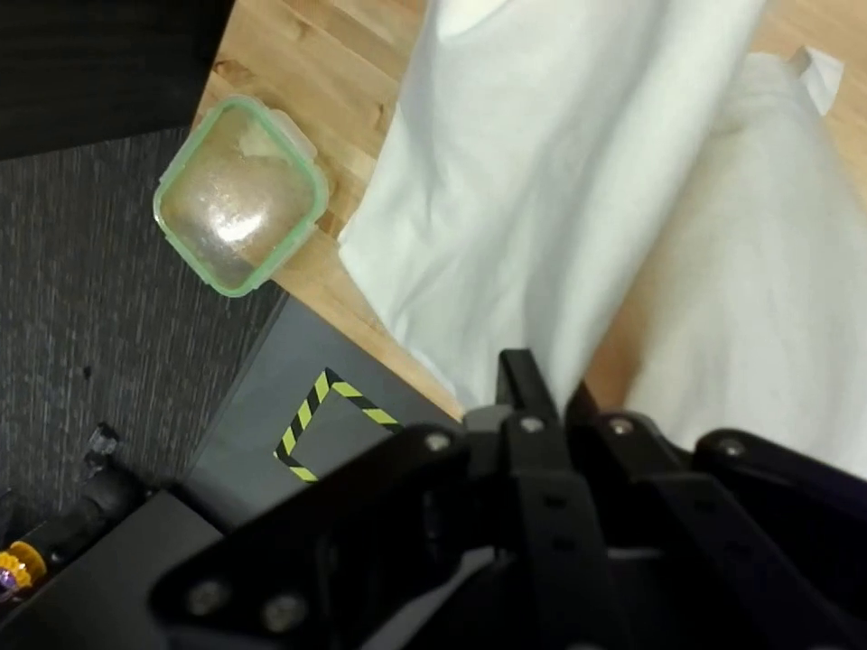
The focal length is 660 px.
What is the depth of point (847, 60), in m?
0.504
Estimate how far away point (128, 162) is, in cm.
209.3
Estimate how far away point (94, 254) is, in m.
2.318
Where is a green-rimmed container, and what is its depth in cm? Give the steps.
Position in the image: (241, 195)
Edges: (187, 139), (297, 249)
Size in pixels = sqrt((297 - 187)^2 + (249 - 139)^2) = 156 px
Real size ≈ 16.1 cm
Distance = focal length * real size / size in pixels = 660 * 16.1 / 156 = 68.1 cm
